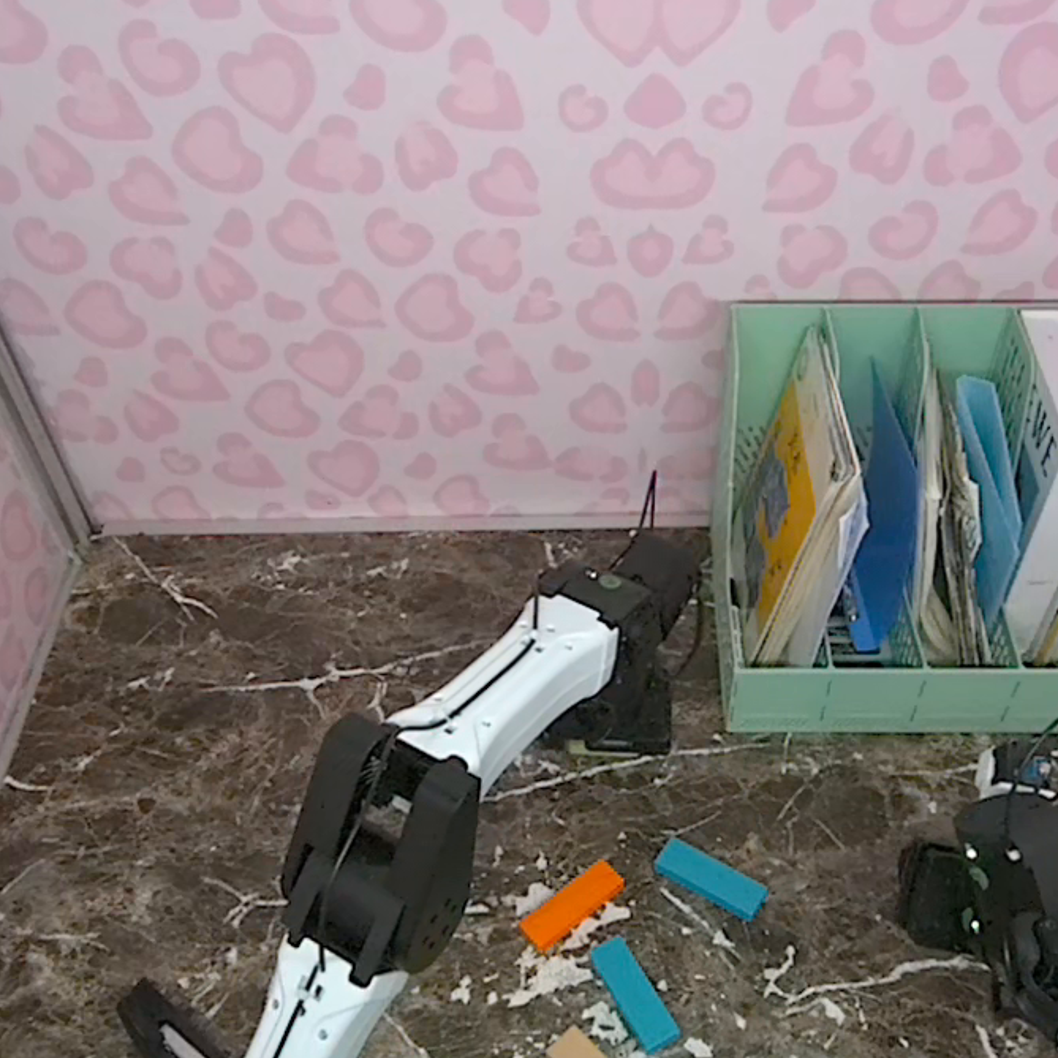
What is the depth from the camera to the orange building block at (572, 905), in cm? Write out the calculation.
Opposite edges: (527, 940), (617, 870)
Real span ~ 9.2 cm
Apparent span = sqrt((617 - 527)**2 + (940 - 870)**2) = 114 px
Focal length ~ 1180 px
Depth = focal length * real span / apparent span = 1180 * 9.2 / 114 = 95.2 cm
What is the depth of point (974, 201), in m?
1.009
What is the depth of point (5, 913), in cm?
96.6
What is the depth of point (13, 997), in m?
0.920
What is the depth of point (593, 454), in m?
1.214
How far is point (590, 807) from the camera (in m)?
1.021
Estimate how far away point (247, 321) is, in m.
1.089
